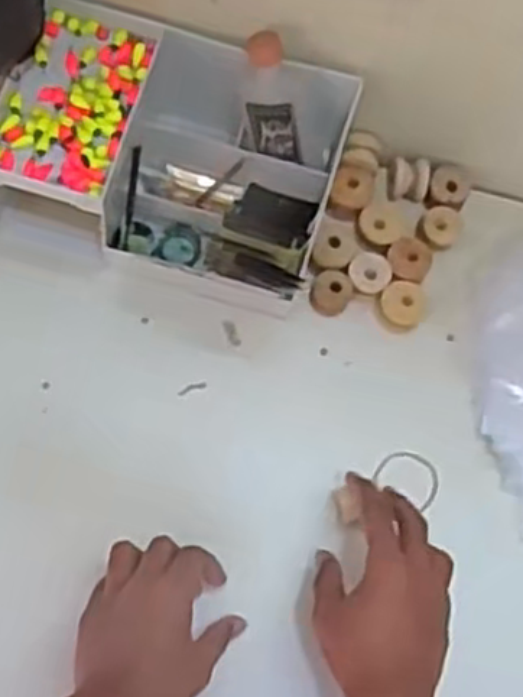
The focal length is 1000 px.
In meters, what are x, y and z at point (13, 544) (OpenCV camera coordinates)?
(-0.182, 0.144, 0.717)

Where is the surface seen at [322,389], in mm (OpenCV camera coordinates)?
(43, 30, 717)

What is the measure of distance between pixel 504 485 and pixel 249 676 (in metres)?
0.220

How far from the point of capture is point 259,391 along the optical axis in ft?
2.343

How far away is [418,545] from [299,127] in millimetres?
294

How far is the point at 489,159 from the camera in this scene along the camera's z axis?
75.6cm

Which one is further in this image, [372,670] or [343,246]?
[343,246]

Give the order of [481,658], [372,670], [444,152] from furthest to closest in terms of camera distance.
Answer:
[444,152], [481,658], [372,670]

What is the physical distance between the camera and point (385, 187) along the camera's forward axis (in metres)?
0.771

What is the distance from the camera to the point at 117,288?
2.364 ft

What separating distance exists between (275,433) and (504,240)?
0.232m

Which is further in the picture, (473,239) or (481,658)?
(473,239)

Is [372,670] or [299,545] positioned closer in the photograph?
[372,670]

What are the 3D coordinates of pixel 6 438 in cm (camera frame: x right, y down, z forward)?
(-18.9, 6.7, 72.4)

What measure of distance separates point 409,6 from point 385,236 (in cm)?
16.8

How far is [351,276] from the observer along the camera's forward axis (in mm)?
730

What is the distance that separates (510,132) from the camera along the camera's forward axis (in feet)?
2.415

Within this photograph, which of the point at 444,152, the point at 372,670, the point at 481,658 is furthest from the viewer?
the point at 444,152

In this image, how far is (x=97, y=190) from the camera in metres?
0.652

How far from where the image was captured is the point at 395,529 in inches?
24.31

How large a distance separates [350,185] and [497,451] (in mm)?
220

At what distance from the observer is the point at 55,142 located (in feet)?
2.182

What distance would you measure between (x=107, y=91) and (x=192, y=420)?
0.769 ft
